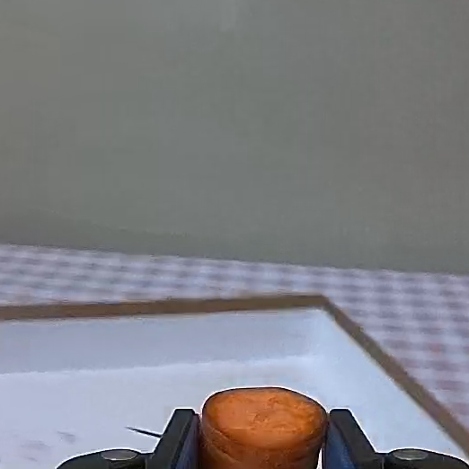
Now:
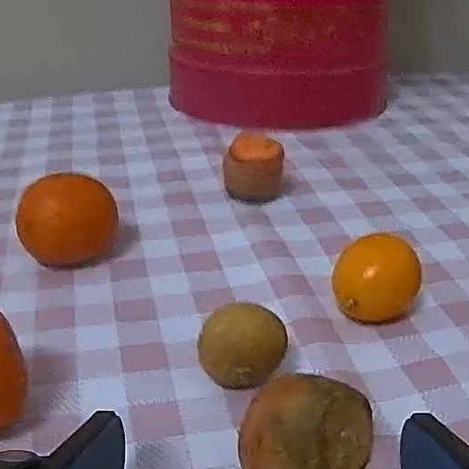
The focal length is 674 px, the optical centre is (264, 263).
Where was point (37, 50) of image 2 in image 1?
[442, 235]
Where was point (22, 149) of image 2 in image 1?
[465, 316]
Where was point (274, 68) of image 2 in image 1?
out of view
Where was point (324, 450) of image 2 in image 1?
out of view
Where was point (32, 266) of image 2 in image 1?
out of view
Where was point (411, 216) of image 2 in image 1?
out of view
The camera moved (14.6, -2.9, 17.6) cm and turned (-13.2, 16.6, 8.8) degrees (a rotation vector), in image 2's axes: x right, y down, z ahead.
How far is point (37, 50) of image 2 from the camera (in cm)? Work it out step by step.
Same point in image 1: (442, 235)
Lens distortion: too large to triangulate
Depth by eye: about 48.8 cm
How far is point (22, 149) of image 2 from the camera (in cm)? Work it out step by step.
Same point in image 1: (465, 316)
Lens distortion: too large to triangulate
Depth by eye: about 38.1 cm
